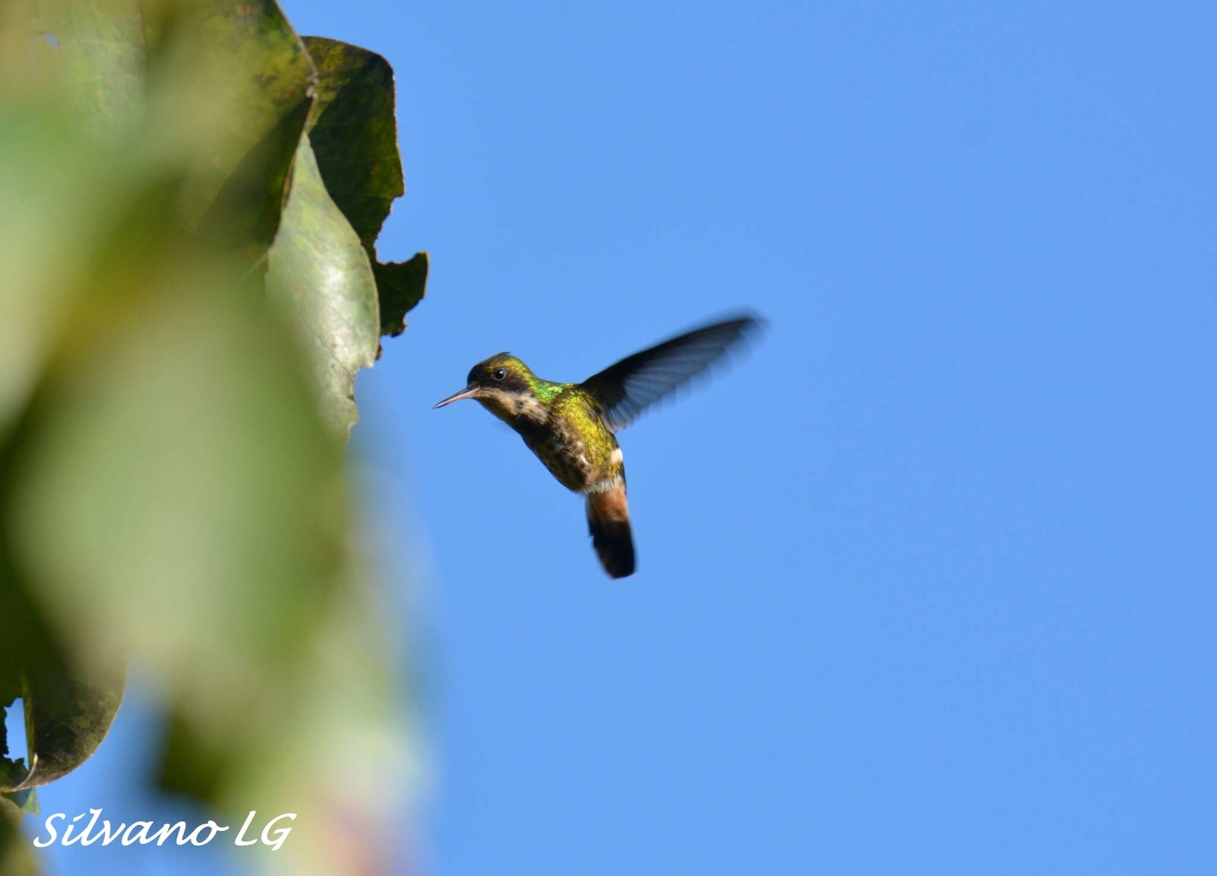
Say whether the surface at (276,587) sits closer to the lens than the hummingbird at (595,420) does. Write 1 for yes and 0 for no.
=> 1
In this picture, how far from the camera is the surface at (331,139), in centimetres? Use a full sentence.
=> The distance between the lens and the surface at (331,139) is 33.1 cm.
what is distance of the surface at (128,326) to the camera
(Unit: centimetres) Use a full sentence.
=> The camera sees the surface at (128,326) at a depth of 20.9 cm.
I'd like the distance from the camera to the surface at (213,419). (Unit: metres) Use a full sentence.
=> The surface at (213,419) appears at a camera distance of 0.207 m.
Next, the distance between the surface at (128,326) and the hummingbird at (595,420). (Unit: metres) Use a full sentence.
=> The real-world distance between the surface at (128,326) and the hummingbird at (595,420) is approximately 0.326 m.
